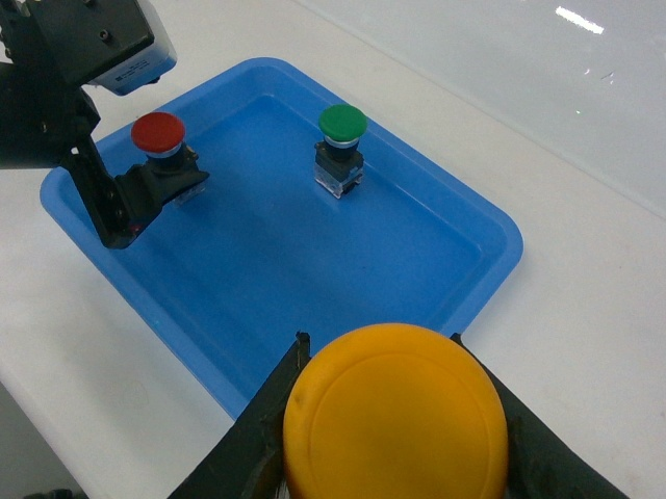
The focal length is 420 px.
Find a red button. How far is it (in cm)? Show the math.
Pixel: (158, 132)
Edges: (131, 133), (184, 133)
Span in the image = 184 − 131 = 53 px
Physical span ≈ 3.7 cm
Distance from the camera = focal length × physical span / span in the image = 420 × 3.7 / 53 = 29.3 cm
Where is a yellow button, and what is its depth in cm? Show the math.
Pixel: (393, 416)
Edges: (285, 411), (503, 411)
Span in the image = 503 − 285 = 218 px
Physical span ≈ 3.7 cm
Distance from the camera = focal length × physical span / span in the image = 420 × 3.7 / 218 = 7.1 cm
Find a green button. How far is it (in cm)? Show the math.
Pixel: (343, 122)
Edges: (318, 123), (366, 123)
Span in the image = 366 − 318 = 48 px
Physical span ≈ 3.7 cm
Distance from the camera = focal length × physical span / span in the image = 420 × 3.7 / 48 = 32.4 cm
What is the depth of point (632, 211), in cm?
40.3
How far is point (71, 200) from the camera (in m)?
0.331
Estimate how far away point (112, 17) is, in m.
0.191
